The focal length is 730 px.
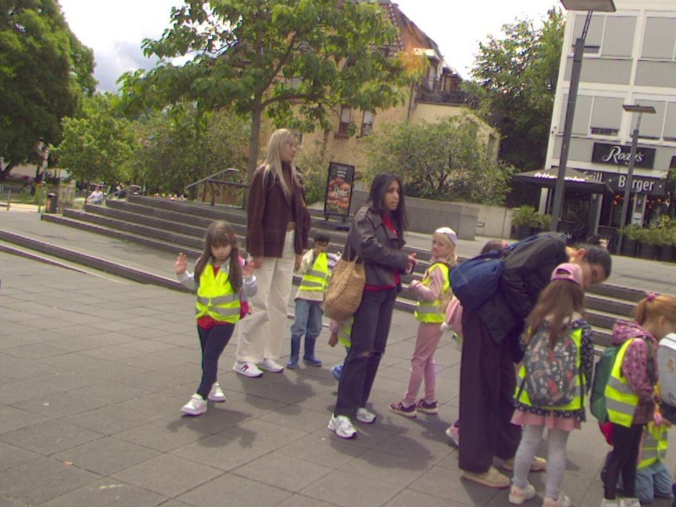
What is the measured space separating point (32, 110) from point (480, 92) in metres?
33.0

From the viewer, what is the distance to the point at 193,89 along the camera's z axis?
14.7 metres

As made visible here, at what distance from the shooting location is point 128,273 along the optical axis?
10521 millimetres

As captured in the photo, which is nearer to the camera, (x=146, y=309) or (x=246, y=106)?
(x=146, y=309)

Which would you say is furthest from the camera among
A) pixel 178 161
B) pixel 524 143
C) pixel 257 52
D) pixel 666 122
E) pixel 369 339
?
pixel 524 143

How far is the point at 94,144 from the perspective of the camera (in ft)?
128

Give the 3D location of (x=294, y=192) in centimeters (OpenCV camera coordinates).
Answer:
(-33, -46, 569)

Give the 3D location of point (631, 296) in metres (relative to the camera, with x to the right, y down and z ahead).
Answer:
(3.67, 0.52, 8.87)

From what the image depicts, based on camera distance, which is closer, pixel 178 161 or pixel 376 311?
pixel 376 311

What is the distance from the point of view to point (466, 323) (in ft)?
12.6

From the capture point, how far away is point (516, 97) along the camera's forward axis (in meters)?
43.4

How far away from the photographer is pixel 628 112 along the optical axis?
96.7ft

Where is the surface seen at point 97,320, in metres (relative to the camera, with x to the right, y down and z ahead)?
(-2.32, 0.61, 7.31)

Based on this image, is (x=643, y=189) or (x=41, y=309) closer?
(x=41, y=309)

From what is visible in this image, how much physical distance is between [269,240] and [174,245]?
7.94 metres

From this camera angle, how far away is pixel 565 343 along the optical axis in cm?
334

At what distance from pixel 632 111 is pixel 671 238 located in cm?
448

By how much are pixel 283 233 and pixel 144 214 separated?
10.2m

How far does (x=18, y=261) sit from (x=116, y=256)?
1.36 metres

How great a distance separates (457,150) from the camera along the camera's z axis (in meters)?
27.8

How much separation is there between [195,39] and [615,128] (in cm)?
2038

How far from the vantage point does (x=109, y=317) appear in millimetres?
7577

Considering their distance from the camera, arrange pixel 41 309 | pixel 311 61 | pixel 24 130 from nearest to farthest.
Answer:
pixel 41 309, pixel 311 61, pixel 24 130
